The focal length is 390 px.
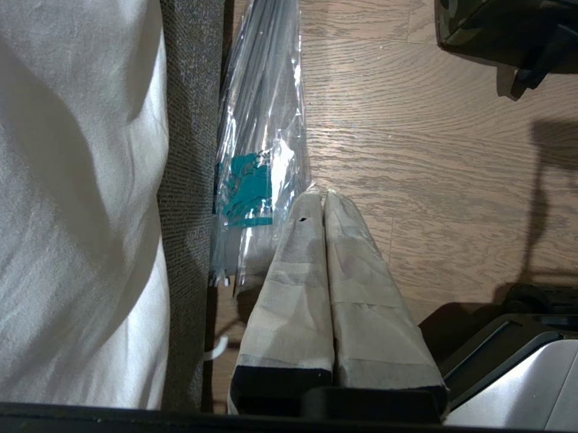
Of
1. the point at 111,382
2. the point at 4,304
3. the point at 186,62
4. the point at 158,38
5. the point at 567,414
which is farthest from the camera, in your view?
the point at 567,414

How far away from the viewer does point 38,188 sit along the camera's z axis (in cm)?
14.9

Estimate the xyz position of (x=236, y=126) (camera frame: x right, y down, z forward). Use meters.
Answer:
(-0.073, -0.127, 0.554)

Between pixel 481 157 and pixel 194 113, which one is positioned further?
pixel 481 157

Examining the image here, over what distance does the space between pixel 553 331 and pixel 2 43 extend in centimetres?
48.9

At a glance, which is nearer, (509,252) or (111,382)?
(111,382)

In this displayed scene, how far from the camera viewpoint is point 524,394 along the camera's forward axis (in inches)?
15.56

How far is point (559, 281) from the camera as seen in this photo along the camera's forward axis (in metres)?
0.61

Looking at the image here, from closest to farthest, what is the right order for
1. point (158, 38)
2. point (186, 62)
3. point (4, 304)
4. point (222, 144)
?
1. point (4, 304)
2. point (158, 38)
3. point (186, 62)
4. point (222, 144)

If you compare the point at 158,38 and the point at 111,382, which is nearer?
the point at 111,382

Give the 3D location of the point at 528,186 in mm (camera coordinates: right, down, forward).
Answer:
(372, -47, 604)

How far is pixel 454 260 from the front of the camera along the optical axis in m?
0.62

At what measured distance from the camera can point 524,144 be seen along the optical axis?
0.60 m

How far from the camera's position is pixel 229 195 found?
20.82 inches

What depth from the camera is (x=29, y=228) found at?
146mm

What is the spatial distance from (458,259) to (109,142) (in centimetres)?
55.7

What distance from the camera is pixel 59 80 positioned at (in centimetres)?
17.4

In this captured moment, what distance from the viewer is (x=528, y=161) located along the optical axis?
602mm

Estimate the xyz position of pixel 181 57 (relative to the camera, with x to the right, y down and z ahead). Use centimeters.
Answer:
(-9.1, -13.4, 33.0)

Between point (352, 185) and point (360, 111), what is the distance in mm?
115

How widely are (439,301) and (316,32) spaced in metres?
0.47

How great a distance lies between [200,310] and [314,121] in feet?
1.09

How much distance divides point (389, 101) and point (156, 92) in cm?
43.4
